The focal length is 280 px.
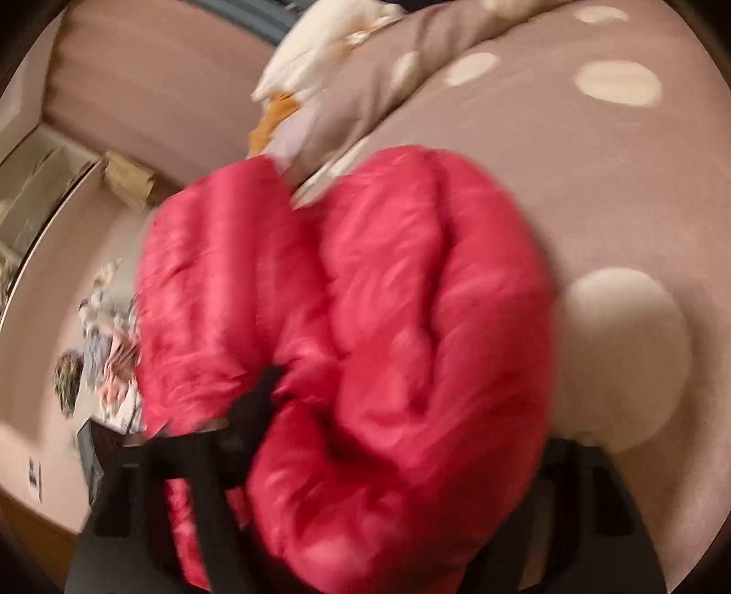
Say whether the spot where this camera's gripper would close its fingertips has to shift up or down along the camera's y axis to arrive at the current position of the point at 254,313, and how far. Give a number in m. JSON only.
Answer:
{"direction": "up", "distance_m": 0.030}

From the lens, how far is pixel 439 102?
0.191 metres

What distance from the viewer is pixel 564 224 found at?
0.291 feet

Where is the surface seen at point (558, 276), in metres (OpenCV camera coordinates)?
(0.070, -0.008, 0.085)

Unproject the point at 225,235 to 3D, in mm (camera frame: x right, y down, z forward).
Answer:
(-73, -33, 131)

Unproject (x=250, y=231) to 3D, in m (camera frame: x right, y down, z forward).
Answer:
(-0.061, -0.035, 0.136)

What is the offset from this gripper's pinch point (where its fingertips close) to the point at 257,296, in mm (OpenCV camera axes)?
(-54, -38, 2)

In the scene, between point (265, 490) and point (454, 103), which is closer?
point (265, 490)

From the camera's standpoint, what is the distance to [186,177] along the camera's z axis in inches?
43.35

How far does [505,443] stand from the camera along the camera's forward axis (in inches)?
2.25

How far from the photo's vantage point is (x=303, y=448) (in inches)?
3.11

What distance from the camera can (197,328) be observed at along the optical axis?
125 mm

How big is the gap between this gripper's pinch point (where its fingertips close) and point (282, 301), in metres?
0.054

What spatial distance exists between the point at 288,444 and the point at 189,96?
1.313m

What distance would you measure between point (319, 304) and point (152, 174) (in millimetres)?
1557

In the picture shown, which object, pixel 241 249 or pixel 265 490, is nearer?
pixel 265 490

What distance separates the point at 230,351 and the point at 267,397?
0.035 metres

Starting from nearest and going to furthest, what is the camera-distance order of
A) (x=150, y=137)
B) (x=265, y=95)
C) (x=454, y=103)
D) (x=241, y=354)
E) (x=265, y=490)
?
1. (x=265, y=490)
2. (x=241, y=354)
3. (x=454, y=103)
4. (x=265, y=95)
5. (x=150, y=137)

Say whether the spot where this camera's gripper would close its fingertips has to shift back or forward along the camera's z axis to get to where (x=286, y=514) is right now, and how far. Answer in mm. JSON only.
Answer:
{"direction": "back", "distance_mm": 70}

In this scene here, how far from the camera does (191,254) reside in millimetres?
135

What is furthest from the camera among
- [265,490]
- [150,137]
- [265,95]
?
[150,137]

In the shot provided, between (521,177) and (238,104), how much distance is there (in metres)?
1.182

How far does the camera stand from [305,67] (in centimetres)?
31.1

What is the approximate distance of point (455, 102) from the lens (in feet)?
0.570

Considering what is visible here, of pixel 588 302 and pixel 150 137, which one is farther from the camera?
pixel 150 137

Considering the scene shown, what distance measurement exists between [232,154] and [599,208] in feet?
4.393

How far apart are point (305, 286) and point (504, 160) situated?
0.122 metres
